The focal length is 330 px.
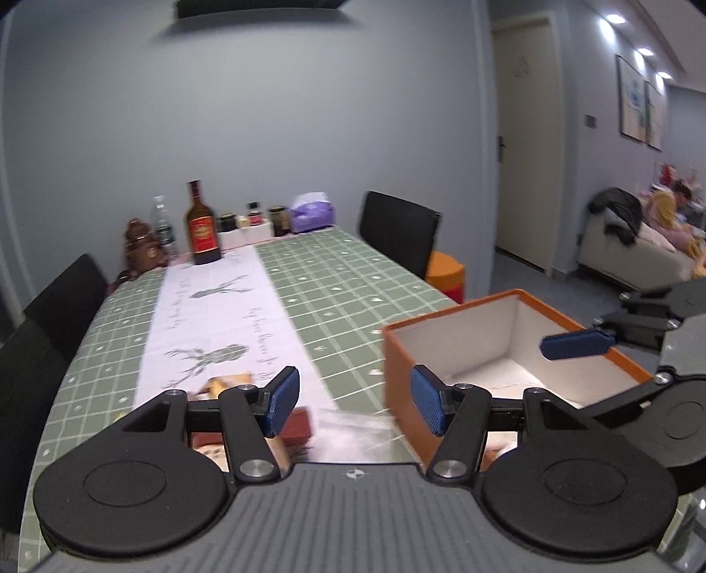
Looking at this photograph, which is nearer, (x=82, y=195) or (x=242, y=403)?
(x=242, y=403)

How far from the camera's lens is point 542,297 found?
2.08m

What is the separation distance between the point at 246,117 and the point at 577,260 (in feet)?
8.41

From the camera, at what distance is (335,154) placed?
115.1 centimetres

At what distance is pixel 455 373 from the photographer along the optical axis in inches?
17.38

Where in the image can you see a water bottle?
(161, 221)

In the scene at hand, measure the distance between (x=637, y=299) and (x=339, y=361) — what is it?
0.42 metres

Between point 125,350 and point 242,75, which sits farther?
point 242,75

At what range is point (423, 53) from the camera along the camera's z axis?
1100 mm

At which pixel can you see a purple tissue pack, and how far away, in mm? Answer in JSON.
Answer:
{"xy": [311, 214], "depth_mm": 1113}

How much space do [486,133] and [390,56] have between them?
0.61 meters

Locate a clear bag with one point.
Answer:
(353, 426)

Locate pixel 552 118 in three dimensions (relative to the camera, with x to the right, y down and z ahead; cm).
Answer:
(149.6, -132.7, 191.0)

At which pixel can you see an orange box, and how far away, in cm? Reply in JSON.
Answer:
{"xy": [399, 366], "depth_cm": 33.8}

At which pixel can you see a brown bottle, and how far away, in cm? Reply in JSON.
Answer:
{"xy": [203, 229], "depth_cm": 89.9}

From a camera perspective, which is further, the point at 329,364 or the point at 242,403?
the point at 329,364

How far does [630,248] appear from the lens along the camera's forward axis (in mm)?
1759

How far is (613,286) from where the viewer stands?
209.6cm

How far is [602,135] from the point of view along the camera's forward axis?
1848 millimetres

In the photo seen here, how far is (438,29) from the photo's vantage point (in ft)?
3.51

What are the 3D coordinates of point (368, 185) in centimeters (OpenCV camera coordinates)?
(5.4, -42.6, 125.5)

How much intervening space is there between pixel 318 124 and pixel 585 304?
2.08 meters

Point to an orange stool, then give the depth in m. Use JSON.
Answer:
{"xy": [448, 273], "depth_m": 1.164}
